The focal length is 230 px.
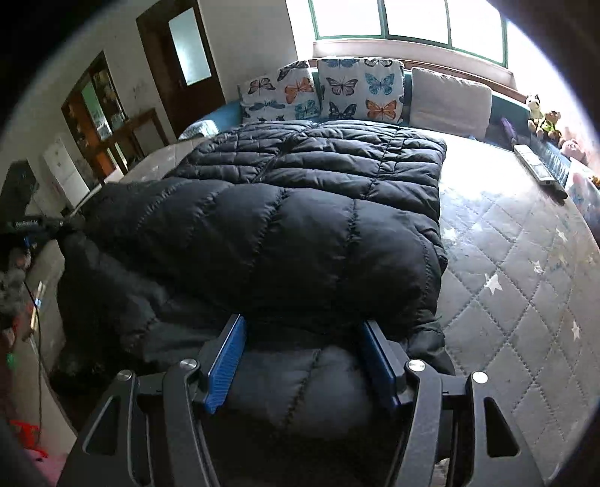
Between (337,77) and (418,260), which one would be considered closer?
(418,260)

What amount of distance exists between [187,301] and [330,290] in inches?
3.99

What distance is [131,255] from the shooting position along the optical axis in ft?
0.50

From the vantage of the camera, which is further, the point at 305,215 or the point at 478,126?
the point at 478,126

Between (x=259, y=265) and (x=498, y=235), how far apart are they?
286mm

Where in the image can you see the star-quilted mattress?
(525, 270)

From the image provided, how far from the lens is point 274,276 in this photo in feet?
0.44

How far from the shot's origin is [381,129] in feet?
1.13

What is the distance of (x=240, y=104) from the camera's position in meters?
1.47

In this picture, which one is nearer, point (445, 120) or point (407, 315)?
point (407, 315)

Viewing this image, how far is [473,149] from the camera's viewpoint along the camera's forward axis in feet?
1.15

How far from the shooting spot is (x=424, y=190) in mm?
222

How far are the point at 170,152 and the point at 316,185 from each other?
56.6cm

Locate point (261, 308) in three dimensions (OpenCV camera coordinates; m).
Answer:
(-0.026, 0.031, 0.142)

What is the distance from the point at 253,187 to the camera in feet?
0.54

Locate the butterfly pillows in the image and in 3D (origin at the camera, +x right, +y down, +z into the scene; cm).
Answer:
[360, 90], at (39.4, -115.2, 121.1)

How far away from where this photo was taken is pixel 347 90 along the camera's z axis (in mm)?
1248

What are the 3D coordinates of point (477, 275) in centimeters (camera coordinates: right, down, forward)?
(18.0, 1.6, 18.6)

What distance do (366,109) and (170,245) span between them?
1.61m
